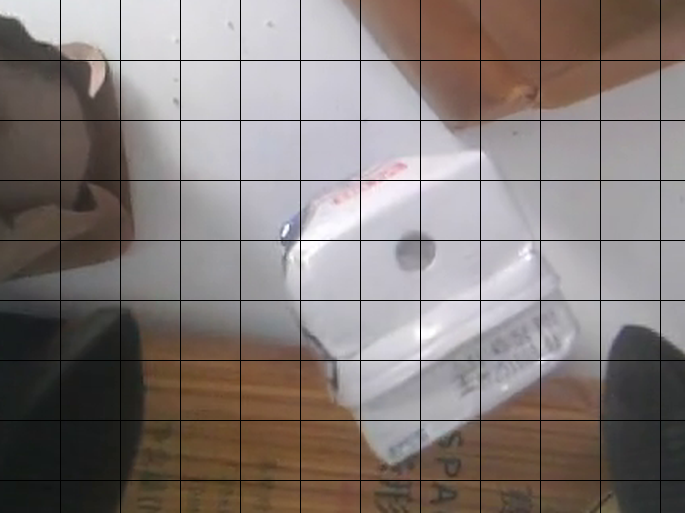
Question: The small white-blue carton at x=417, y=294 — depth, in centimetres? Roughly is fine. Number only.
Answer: 14

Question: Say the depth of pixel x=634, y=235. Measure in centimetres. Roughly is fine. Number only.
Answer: 25

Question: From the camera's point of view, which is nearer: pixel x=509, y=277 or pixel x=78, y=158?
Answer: pixel x=509, y=277

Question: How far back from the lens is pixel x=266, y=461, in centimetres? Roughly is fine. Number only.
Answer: 22

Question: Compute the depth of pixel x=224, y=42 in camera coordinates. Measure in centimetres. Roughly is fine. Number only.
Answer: 25

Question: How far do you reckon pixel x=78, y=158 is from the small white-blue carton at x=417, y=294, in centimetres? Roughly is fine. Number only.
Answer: 11

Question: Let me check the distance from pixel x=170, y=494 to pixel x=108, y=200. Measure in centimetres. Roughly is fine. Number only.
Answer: 8

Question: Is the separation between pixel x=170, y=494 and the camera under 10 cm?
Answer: No.

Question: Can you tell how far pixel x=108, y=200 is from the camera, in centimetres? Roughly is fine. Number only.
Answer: 22

